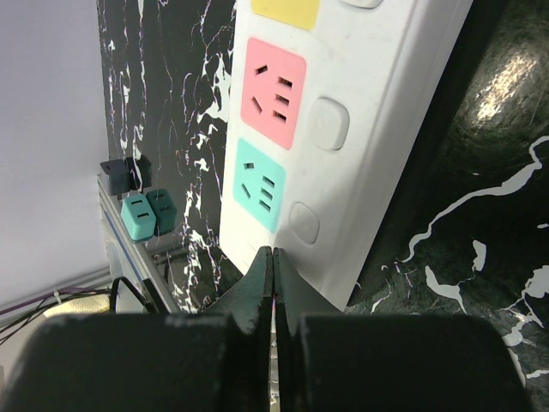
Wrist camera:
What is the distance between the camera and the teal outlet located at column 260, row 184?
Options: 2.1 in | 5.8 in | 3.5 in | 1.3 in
5.8 in
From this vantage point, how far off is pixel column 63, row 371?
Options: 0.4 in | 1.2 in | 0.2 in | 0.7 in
1.2 in
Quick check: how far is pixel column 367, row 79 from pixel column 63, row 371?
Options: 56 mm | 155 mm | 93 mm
93 mm
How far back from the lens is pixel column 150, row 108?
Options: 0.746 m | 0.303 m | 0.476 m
0.303 m
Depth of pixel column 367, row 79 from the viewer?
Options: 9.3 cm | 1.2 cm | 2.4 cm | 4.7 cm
9.3 cm
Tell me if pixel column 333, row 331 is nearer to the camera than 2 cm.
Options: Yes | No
No
